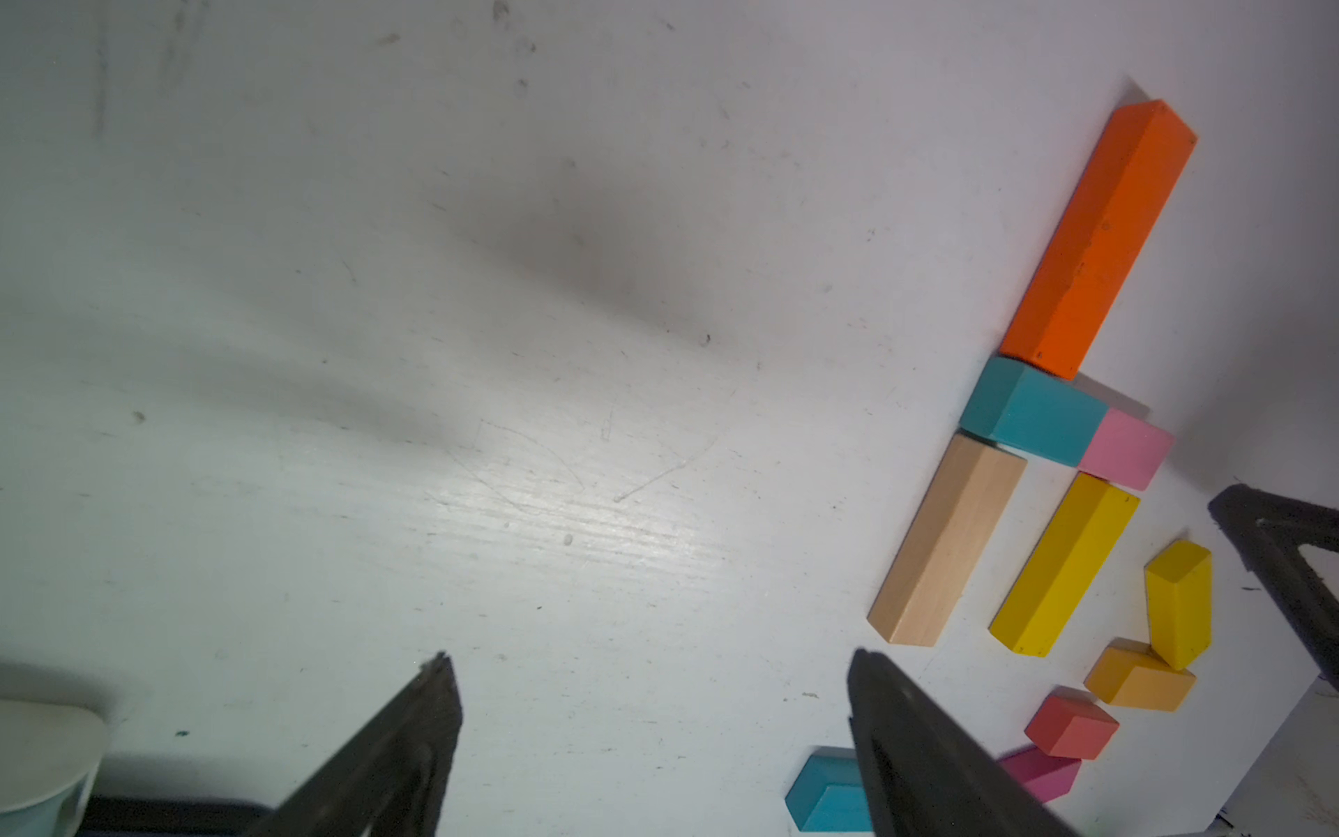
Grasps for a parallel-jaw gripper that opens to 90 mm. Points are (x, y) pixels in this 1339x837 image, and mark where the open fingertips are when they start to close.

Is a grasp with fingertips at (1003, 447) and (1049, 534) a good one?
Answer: No

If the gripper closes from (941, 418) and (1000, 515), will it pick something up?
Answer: Yes

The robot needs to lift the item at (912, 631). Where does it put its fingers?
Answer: [[1037, 486], [1097, 366]]

